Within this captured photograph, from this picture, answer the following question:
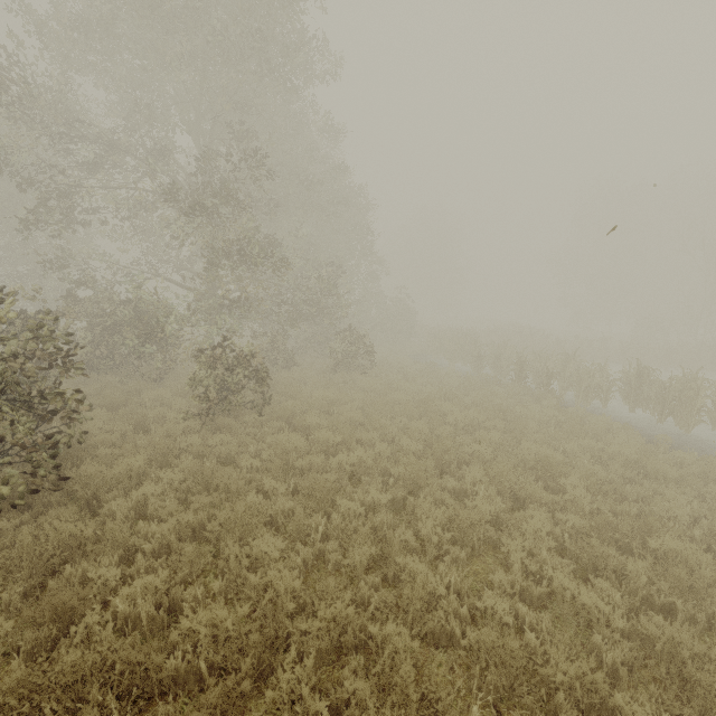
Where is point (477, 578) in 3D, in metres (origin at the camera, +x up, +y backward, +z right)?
(-3.08, -5.00, 1.66)

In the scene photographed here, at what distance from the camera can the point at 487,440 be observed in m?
8.51

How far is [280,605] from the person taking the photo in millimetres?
4000

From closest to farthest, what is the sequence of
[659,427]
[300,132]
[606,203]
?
[659,427] < [300,132] < [606,203]

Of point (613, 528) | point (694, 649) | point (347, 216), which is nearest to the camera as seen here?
point (694, 649)

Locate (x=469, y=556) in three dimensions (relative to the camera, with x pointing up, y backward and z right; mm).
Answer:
(-3014, -5434, 1690)

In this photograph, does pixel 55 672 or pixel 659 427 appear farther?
pixel 659 427

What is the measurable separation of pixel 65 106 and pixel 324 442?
54.1ft

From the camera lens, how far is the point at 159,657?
3303mm

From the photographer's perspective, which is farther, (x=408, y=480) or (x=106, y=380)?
(x=106, y=380)

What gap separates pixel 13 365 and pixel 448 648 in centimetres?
722

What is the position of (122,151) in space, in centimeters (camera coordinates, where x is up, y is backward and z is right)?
(783, -1359, -894)

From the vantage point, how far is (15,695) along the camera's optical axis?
2.88m

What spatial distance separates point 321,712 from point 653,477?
780cm

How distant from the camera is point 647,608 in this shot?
4.52m

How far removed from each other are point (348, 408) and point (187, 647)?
25.4ft

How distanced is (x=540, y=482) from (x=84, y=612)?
7209mm

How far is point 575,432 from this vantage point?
962 centimetres

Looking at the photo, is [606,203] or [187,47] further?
[606,203]
